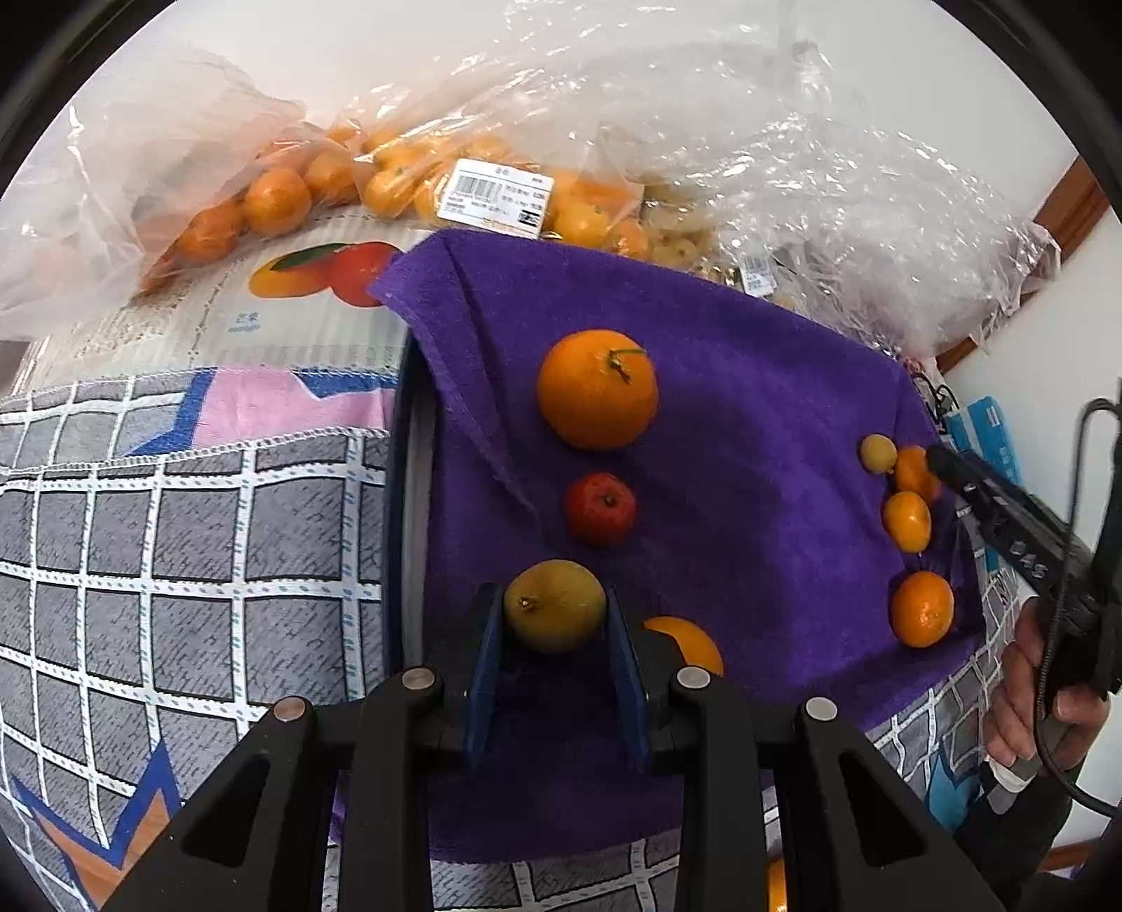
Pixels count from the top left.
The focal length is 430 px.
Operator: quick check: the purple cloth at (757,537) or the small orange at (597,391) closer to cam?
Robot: The small orange.
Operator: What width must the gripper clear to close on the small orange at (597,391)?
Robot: ~4.0 cm.
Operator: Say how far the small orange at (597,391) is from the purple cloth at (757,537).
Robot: ~9.5 cm.
